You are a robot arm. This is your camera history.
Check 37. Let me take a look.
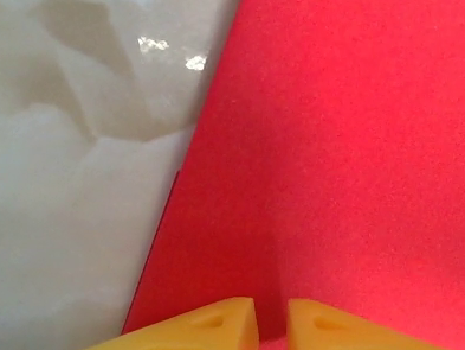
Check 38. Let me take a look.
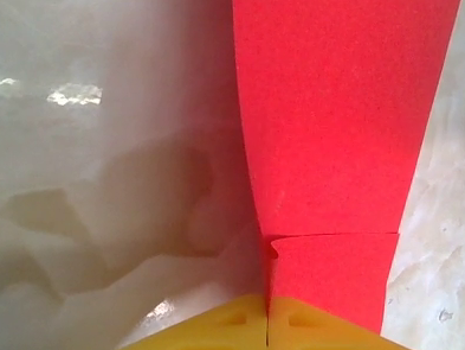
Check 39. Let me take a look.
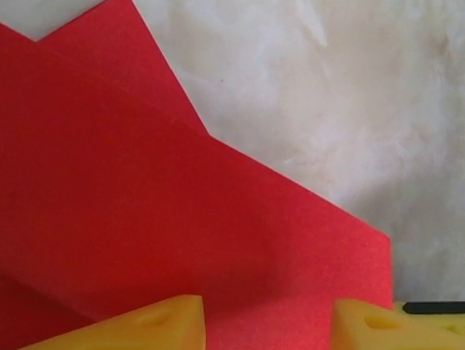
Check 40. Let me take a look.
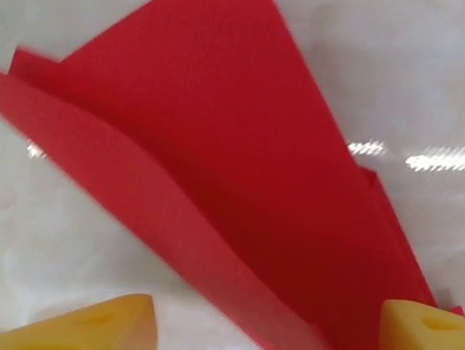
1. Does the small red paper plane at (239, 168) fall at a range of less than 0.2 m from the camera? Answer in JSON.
{"answer": true}
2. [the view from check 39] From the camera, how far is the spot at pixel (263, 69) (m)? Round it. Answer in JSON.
{"answer_m": 0.13}
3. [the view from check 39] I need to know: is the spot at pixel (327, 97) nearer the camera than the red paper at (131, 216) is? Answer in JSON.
{"answer": false}
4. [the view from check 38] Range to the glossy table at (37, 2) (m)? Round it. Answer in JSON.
{"answer_m": 0.07}
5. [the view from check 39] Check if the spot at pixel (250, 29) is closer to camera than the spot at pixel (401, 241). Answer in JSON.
{"answer": true}
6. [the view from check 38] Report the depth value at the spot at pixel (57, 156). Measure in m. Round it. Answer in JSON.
{"answer_m": 0.08}
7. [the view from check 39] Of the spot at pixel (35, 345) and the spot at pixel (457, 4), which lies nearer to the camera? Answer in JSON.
{"answer": "spot at pixel (35, 345)"}
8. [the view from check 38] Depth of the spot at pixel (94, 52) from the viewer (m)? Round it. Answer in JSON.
{"answer_m": 0.08}
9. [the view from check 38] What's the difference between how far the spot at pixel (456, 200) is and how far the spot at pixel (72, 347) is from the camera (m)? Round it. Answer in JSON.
{"answer_m": 0.09}
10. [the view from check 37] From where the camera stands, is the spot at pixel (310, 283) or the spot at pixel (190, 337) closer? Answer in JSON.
{"answer": "spot at pixel (190, 337)"}
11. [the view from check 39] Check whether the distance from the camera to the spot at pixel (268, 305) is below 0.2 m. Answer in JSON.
{"answer": true}
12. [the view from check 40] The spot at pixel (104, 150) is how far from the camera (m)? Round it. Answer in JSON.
{"answer_m": 0.12}
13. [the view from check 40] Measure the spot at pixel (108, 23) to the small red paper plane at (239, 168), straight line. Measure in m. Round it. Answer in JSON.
{"answer_m": 0.05}
